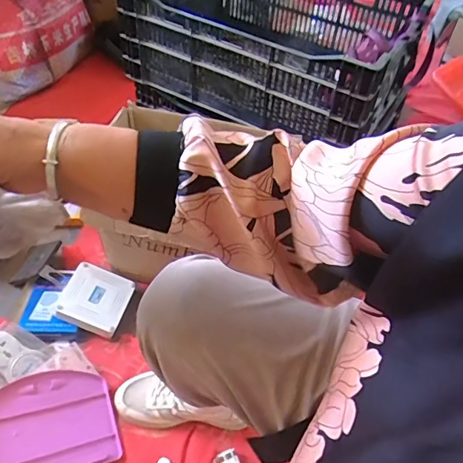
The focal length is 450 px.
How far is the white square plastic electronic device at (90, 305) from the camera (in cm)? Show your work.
Edges: (64, 286), (124, 313)
Actual size ~ 13.3 cm
Apparent size = sqrt((124 - 64)**2 + (313 - 286)**2) = 66 px
Depth = focal length * actual size / apparent size = 450 * 13.3 / 66 = 90.7 cm
